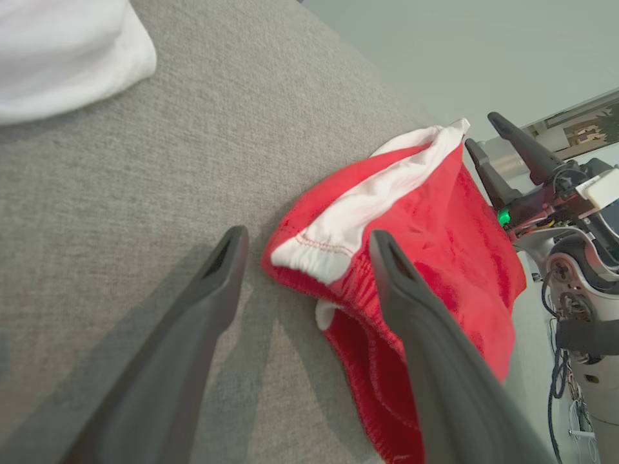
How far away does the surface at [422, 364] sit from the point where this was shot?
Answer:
70mm.
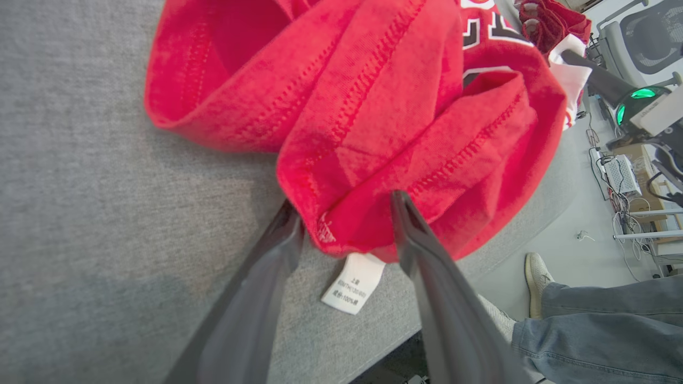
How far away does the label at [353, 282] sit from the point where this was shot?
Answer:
132mm.
